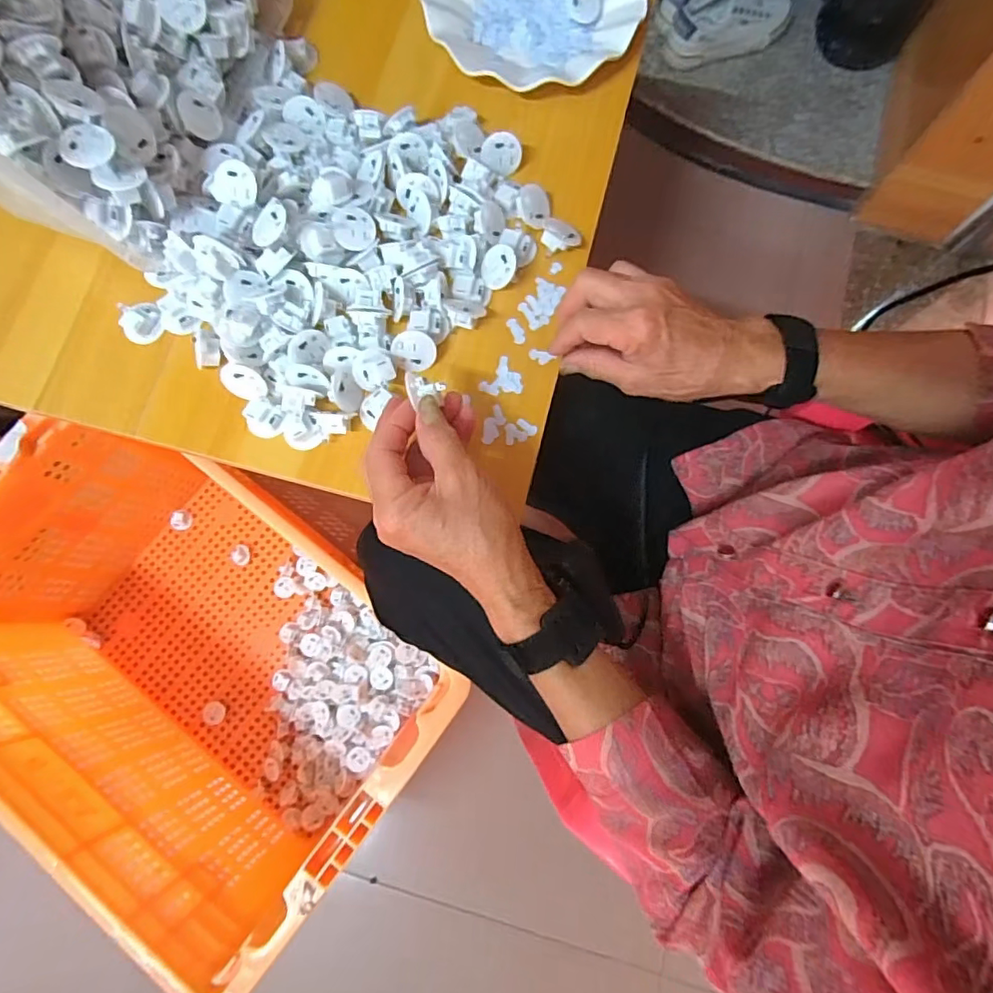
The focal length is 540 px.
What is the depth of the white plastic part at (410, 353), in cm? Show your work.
Endpoints: (390, 351), (437, 351)
Actual span ≈ 3.6 cm
Span in pixels = 437 − 390 = 47 px
Depth = focal length × actual span ÷ span in pixels = 540 × 3.6 ÷ 47 = 41.4 cm
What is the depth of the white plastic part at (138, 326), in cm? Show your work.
Endpoints: (118, 324), (163, 324)
Actual span ≈ 3.4 cm
Span in pixels = 163 − 118 = 45 px
Depth = focal length × actual span ÷ span in pixels = 540 × 3.4 ÷ 45 = 40.8 cm
